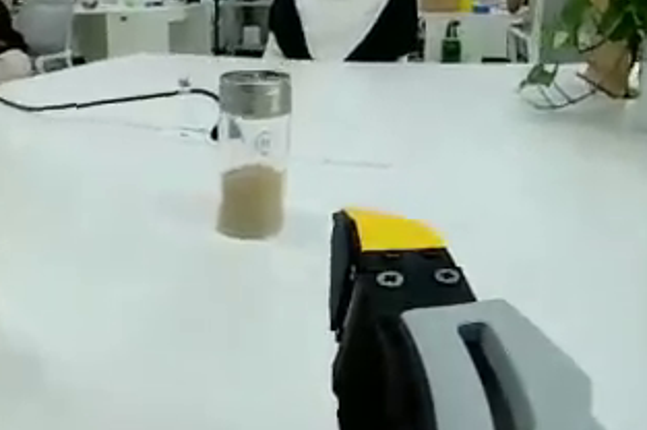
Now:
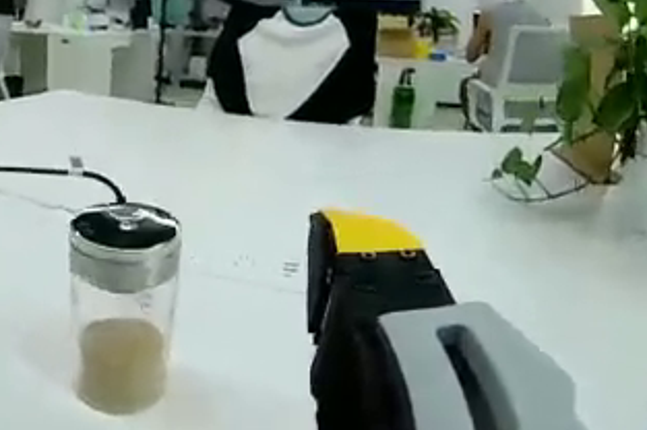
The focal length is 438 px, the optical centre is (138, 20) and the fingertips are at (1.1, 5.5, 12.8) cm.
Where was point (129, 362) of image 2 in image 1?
[258, 193]
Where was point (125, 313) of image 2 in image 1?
[251, 159]
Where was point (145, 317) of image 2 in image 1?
[266, 162]
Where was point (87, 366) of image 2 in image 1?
[226, 198]
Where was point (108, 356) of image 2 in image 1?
[242, 188]
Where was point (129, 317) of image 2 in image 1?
[254, 162]
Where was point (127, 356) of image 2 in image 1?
[256, 188]
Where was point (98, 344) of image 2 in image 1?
[234, 181]
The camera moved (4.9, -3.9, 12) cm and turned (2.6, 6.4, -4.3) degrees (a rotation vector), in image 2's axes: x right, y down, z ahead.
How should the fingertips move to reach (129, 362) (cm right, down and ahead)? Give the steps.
Match in image 1: (258, 193)
Lens distortion: too large to triangulate
Estimated depth ≈ 17.6 cm
Right of the camera ≈ -0.5 cm
Down from the camera ≈ 17.8 cm
Offset = (right, down, depth) − fingertips = (-0.5, 17.8, 17.6) − (1.1, 5.5, 12.8) = (-1.6, 12.3, 4.8) cm
Is that point where the fingertips would close? no
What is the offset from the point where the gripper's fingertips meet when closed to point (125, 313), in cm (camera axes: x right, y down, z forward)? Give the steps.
Match in image 1: (251, 159)
Lens distortion: too large to triangulate
Estimated depth ≈ 17.4 cm
Right of the camera ≈ -0.6 cm
Down from the camera ≈ 13.9 cm
Offset = (right, down, depth) − fingertips = (-0.6, 13.9, 17.4) − (1.1, 5.5, 12.8) = (-1.7, 8.4, 4.6) cm
Is that point where the fingertips would close? no
